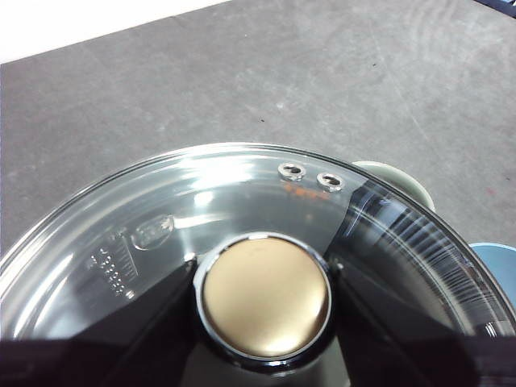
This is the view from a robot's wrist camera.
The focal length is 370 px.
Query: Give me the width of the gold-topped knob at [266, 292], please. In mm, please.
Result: 35 millimetres
